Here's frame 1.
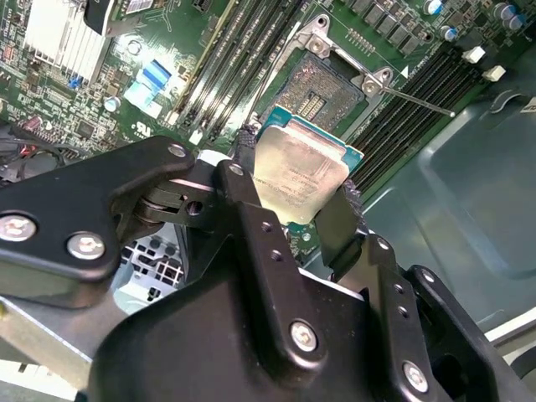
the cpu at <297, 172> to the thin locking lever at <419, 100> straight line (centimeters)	13.9
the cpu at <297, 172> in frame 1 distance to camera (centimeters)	14.5
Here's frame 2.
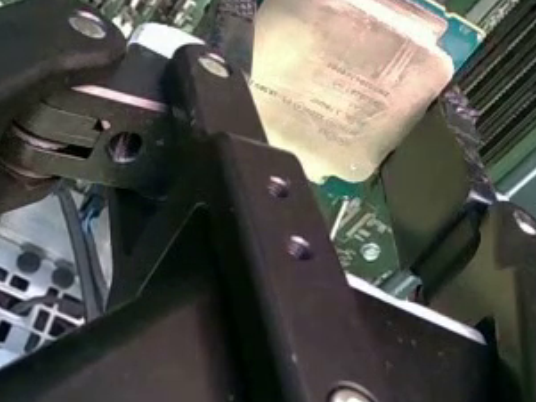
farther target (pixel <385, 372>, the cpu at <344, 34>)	cpu at <344, 34>
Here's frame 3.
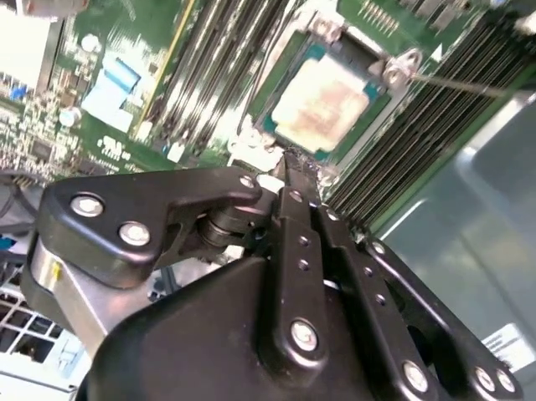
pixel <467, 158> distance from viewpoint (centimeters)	20.0
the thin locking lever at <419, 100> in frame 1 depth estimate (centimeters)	23.1
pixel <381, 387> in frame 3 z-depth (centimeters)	6.5
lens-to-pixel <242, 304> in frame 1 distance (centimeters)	7.0
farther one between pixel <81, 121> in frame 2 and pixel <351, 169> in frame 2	pixel <351, 169> in frame 2
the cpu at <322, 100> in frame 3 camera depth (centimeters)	18.0
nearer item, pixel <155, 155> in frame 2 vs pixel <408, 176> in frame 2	pixel <155, 155> in frame 2
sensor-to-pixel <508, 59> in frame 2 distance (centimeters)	22.8
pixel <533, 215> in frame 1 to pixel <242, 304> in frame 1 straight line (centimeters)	16.3
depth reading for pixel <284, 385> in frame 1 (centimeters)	5.8
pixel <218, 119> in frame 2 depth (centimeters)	9.7
